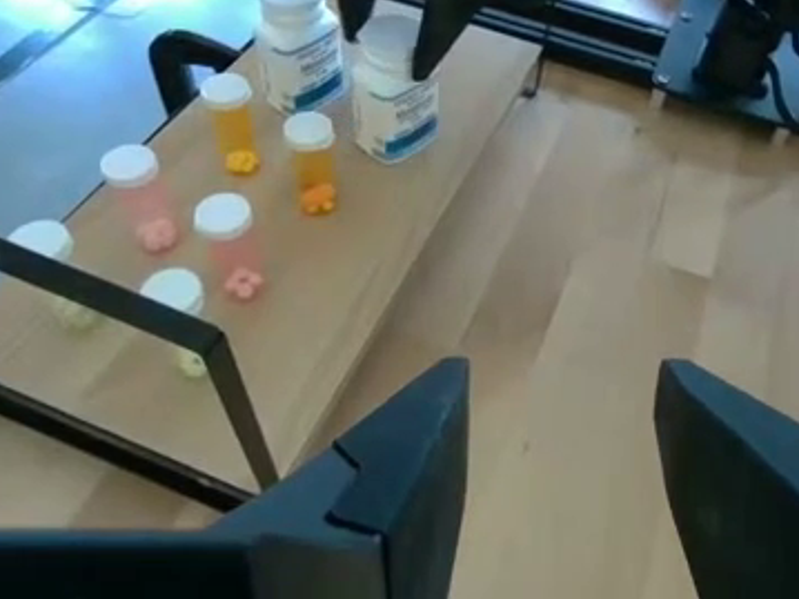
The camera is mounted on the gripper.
> Scanning the photo from the right edge inward, does the broad white cap near (306, 125) show up later than the pink medicine bottle near (127, 165)?
A: no
B: yes
A: no
> The gripper is over the pink medicine bottle near (127, 165) and must go to the broad white cap near (306, 125). Which way across the image should it move, right or left?
A: left
B: right
B: right
